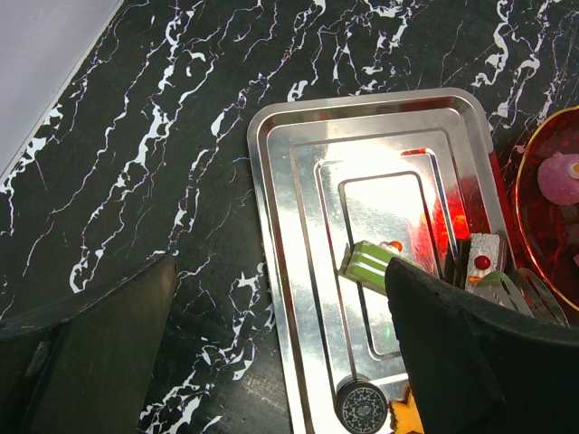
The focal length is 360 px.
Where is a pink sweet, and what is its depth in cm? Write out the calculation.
Position in the image: (562, 175)
Edges: (558, 151), (558, 204)
Span in the image = 204 − 151 = 53 px
True span ≈ 5.7 cm
Distance from the camera = focal length × true span / span in the image = 360 × 5.7 / 53 = 38.7 cm
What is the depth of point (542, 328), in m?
0.075
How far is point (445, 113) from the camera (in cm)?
38.5
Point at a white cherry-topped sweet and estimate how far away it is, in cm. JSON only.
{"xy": [482, 258], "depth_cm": 32.3}
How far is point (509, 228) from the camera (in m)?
0.366
